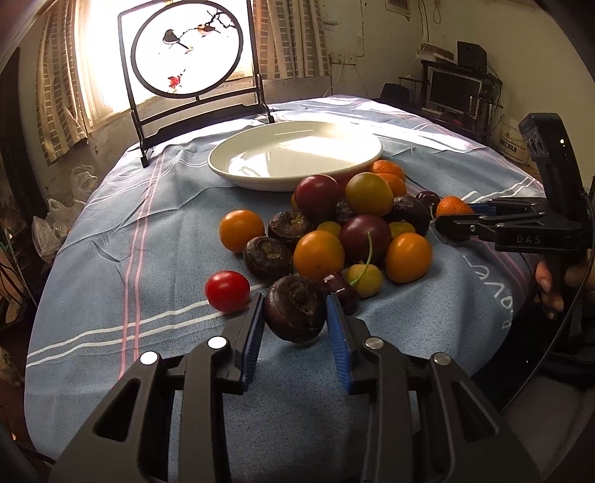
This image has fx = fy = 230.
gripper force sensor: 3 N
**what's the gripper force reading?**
The gripper force reads 3 N.

**Find the depth of the white plate at [259, 177].**
9.1 inches.

**How far off is the surface at [297, 91] from whoever took this picture?**
45.2 inches.

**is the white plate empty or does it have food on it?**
The white plate is empty.

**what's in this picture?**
A gripper's jaws are at a pile of small fruits and dark mushroom-like caps on a blue cloth-covered table, with a white plate, a round framed bird picture and a second gripper nearby.

**Depth reading at the monitor at [452, 88]?**
40.7 inches.

